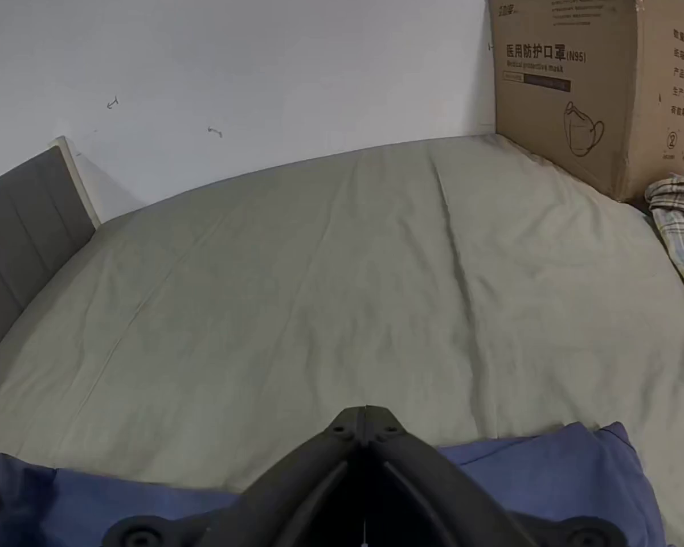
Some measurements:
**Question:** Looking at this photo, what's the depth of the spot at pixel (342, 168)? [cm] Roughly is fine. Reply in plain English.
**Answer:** In this image, the depth of the spot at pixel (342, 168) is roughly 83 cm.

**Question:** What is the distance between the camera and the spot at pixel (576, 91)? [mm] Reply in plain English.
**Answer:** Measured from the camera, the spot at pixel (576, 91) is 521 mm away.

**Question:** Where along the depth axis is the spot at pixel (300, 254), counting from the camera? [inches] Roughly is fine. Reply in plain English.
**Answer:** Measured from the camera, the spot at pixel (300, 254) is 20 in away.

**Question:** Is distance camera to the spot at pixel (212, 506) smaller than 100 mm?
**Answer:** nope

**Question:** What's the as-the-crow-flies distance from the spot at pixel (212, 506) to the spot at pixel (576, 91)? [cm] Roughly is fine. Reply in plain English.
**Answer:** Taking depth into account, the spot at pixel (212, 506) and the spot at pixel (576, 91) are 92 cm apart.

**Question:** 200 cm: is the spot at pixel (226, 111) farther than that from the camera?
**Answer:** nope

